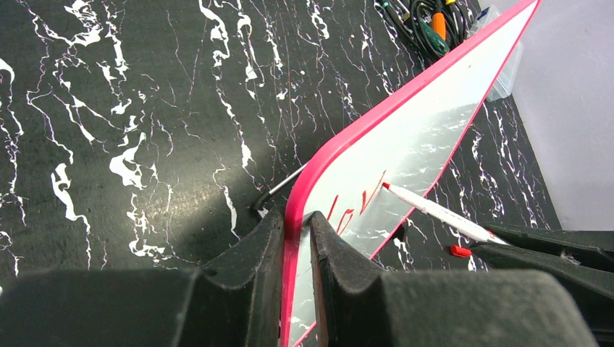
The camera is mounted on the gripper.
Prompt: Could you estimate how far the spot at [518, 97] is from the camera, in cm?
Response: 77.7

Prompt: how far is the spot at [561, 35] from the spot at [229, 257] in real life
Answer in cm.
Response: 90.9

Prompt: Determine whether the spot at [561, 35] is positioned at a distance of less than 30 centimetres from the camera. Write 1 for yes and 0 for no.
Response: 0

